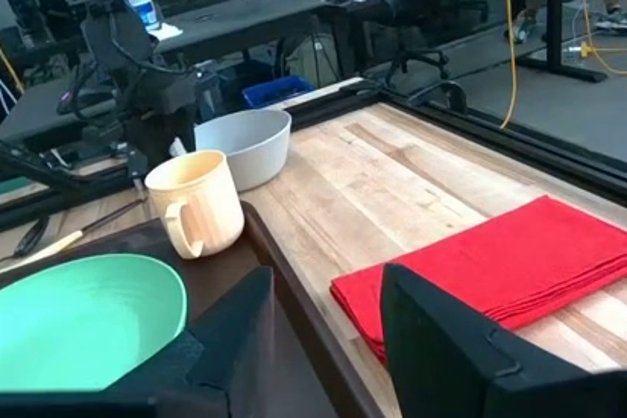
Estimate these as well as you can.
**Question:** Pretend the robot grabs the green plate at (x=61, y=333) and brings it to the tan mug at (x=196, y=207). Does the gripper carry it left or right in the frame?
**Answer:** Right.

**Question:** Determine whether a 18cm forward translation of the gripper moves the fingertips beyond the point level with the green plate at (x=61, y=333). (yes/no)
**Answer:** No.

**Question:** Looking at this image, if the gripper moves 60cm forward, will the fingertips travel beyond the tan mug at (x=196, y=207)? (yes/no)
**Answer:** Yes.

